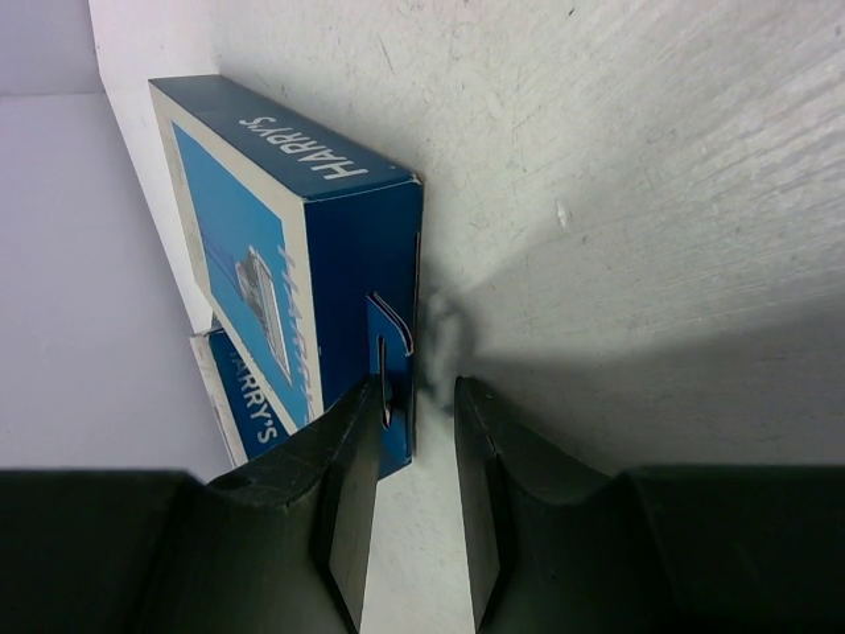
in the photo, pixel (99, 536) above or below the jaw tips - below
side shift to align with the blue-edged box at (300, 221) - 0.03 m left
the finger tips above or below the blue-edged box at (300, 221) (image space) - below
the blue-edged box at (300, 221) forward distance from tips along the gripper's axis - 0.02 m
